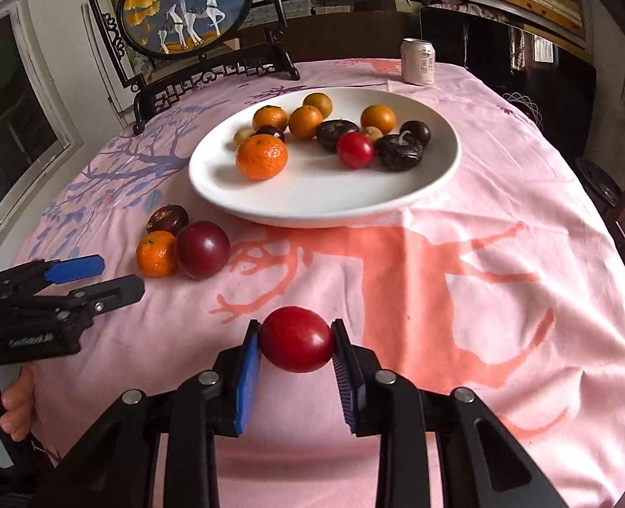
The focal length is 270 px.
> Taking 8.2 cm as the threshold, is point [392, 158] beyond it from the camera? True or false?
True.
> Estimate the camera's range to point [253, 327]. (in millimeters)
About 110 mm.
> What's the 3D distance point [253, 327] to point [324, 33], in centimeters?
About 126 cm.
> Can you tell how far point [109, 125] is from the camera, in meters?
About 1.04 m.
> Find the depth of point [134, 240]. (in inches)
About 9 in.
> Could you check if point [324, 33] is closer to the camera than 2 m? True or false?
True.
